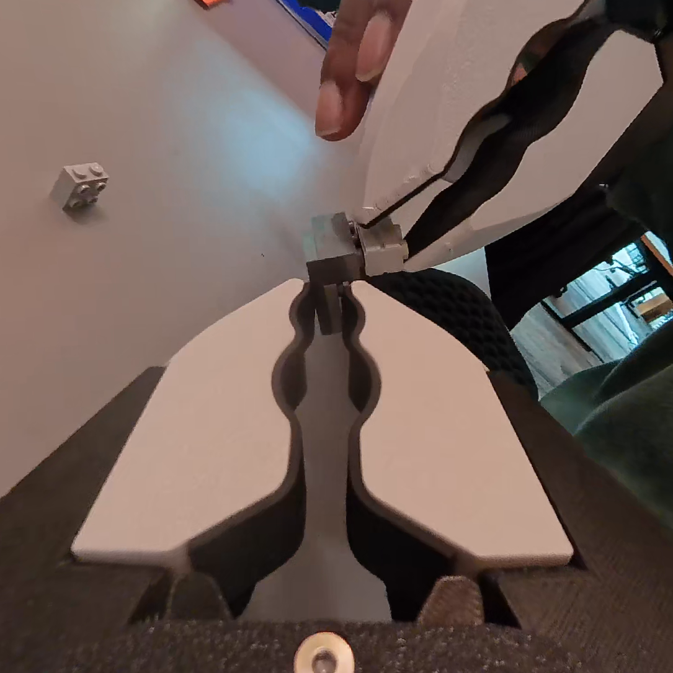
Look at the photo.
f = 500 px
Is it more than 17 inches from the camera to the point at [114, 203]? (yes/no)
no
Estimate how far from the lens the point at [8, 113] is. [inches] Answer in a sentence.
The distance from the camera to the point at [8, 113] is 8.0 inches.
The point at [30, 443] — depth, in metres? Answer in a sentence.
The point at [30, 443] lies at roughly 0.146 metres from the camera.
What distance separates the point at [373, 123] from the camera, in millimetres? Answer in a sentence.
The camera is separated from the point at [373, 123] by 115 millimetres.
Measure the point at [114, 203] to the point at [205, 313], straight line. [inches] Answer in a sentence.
distance from the point at [114, 203] to the point at [205, 313] is roughly 2.5 inches
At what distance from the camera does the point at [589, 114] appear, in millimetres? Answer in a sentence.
Looking through the camera, the point at [589, 114] is about 131 millimetres away.
